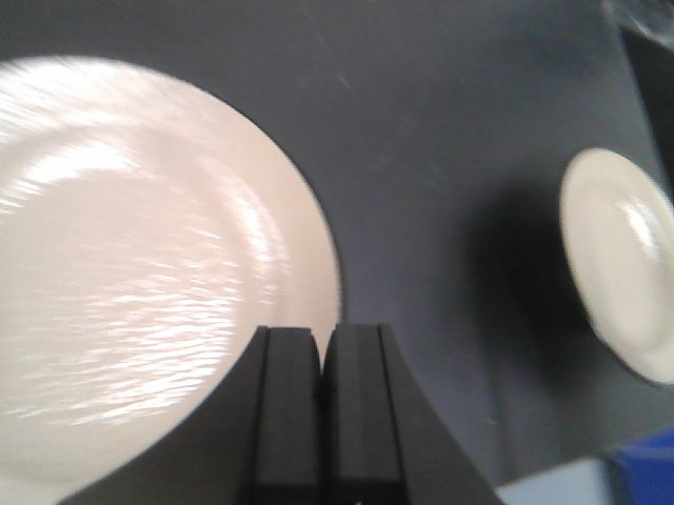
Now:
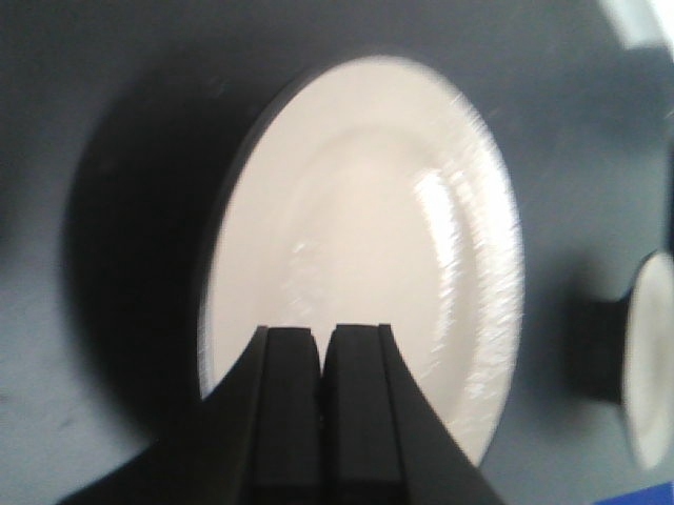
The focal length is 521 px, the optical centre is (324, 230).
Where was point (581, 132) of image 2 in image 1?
[461, 65]
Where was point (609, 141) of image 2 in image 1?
[512, 64]
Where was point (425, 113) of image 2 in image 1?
[133, 99]
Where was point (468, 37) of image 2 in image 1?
[250, 23]
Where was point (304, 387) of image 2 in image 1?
on the gripper
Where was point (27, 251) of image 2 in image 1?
out of view
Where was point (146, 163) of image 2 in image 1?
out of view
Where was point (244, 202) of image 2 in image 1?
out of view
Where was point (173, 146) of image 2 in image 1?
out of view
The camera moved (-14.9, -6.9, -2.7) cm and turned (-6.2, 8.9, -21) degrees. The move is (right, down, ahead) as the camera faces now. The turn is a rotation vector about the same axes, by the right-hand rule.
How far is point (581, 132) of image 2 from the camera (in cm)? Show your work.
Match in image 1: (461, 65)
Lens distortion: small
Corrected for the turn = (461, 65) rotated by (6.2, -8.9, 21) degrees = (442, 56)
Shift in x = 442 - 581 = -139 px
Pixels from centre = 442 - 324 = 118 px
Depth = (focal length · move right - pixels from centre · move ahead) / shift = (521 · (-14.9) - 118 · (-2.7)) / (-139) = (-7762.9 - (-318.6)) / (-139) = -7444.3 / (-139) = 53.6 cm
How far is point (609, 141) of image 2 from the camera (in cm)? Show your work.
Match in image 1: (512, 64)
Lens distortion: small
Corrected for the turn = (512, 64) rotated by (6.2, -8.9, 21) degrees = (486, 75)
Shift in x = 486 - 609 = -123 px
Pixels from centre = 486 - 324 = 162 px
Depth = (focal length · move right - pixels from centre · move ahead) / shift = (521 · (-14.9) - 162 · (-2.7)) / (-123) = (-7762.9 - (-437.4)) / (-123) = -7325.5 / (-123) = 59.6 cm
